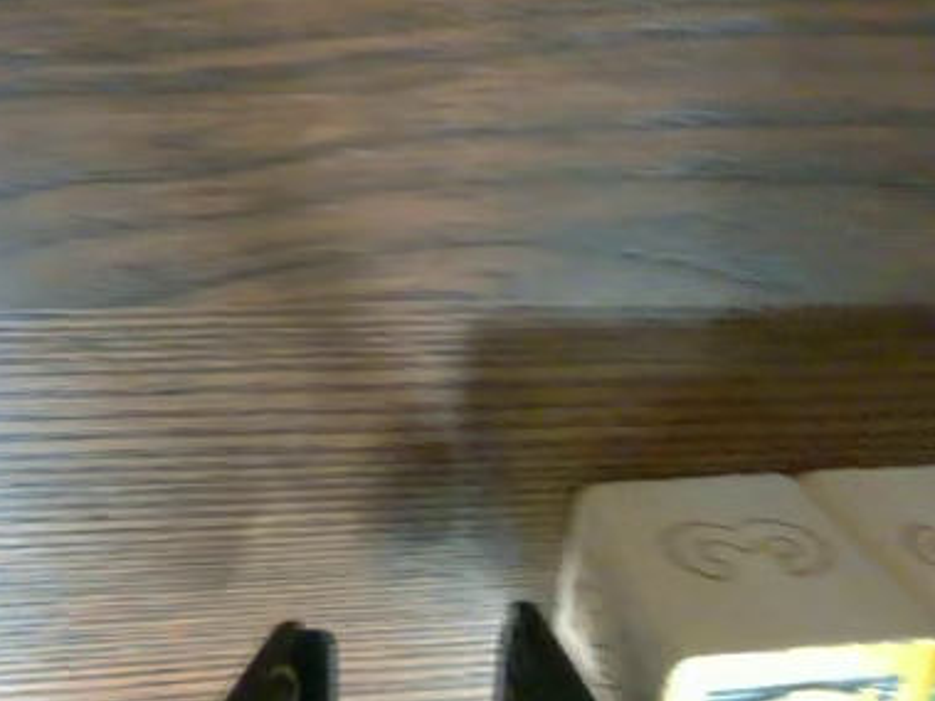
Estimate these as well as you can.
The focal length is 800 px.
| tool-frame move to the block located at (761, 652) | right 1.5 inches, up 0.5 inches, back 0.4 inches |
